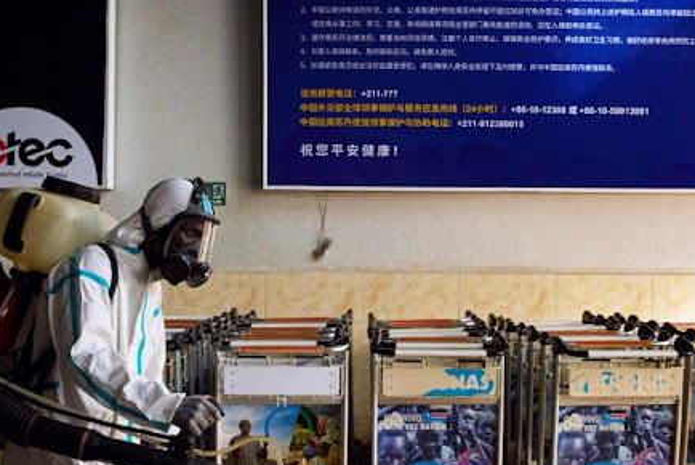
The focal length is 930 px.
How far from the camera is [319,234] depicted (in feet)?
17.1

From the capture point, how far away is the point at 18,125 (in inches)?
204

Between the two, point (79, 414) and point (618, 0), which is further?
point (618, 0)

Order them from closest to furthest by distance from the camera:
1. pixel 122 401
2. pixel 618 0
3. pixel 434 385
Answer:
pixel 122 401 < pixel 434 385 < pixel 618 0

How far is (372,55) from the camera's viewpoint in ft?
16.6

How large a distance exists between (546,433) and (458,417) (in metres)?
0.48

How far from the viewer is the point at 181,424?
7.08 feet

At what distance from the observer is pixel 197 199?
262cm

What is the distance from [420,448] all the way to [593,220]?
2.05 meters

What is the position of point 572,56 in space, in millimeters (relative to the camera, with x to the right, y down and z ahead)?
(1224, -954, 4981)

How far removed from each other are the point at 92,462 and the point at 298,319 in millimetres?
2008

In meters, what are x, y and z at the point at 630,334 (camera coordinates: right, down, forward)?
(1.28, 0.46, 4.10)

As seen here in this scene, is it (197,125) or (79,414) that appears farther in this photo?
(197,125)

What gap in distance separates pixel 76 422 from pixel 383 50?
10.2 ft

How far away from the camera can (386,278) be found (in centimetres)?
517

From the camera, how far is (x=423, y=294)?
516 centimetres

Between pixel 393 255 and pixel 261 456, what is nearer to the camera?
pixel 261 456

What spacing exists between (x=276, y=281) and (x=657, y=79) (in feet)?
7.80

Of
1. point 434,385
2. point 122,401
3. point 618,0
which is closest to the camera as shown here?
point 122,401

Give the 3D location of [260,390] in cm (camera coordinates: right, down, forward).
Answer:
(-33, 61, 361)

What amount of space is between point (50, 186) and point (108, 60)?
8.82 ft

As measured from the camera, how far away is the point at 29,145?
17.0 feet

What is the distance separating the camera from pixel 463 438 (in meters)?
3.61
